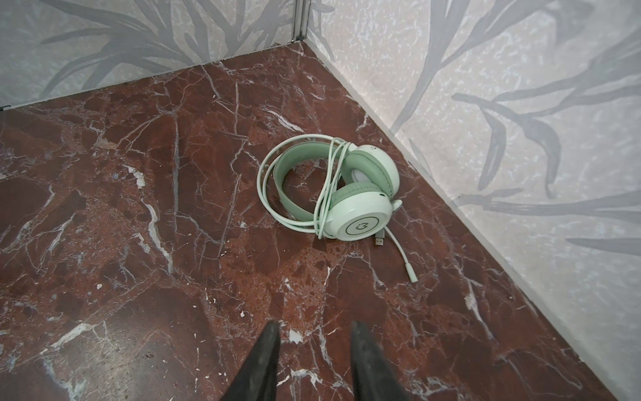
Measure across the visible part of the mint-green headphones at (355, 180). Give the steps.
True size ≈ 14.9 cm
Opposite edges: (331, 237), (371, 145)
Size in pixels = sqrt((371 - 331)^2 + (237 - 145)^2) = 100 px
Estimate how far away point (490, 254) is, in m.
0.42
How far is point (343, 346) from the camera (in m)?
0.32
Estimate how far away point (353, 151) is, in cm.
37.7
